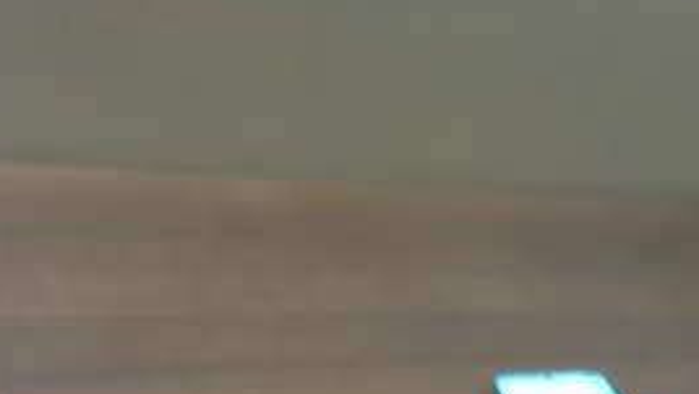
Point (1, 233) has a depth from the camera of 53.6 centimeters.
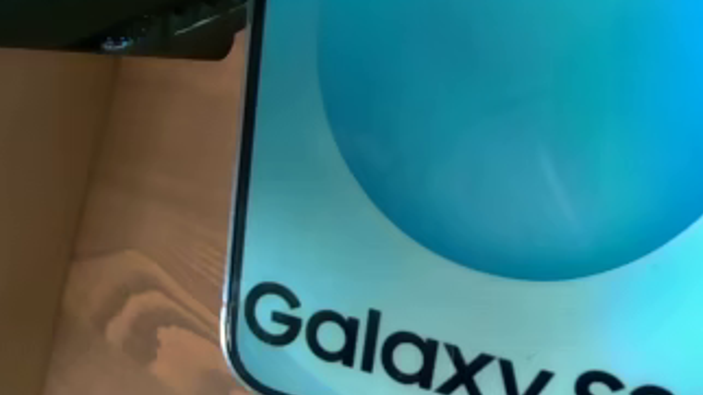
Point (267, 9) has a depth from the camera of 9.0 centimeters.
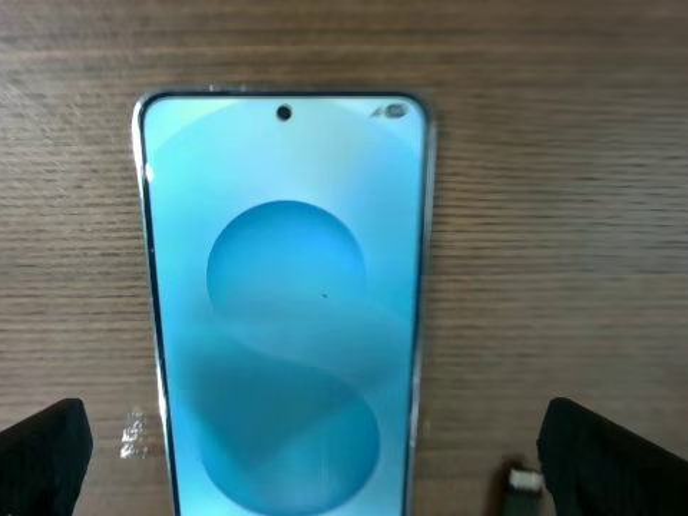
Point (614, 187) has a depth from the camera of 13.3 centimeters.
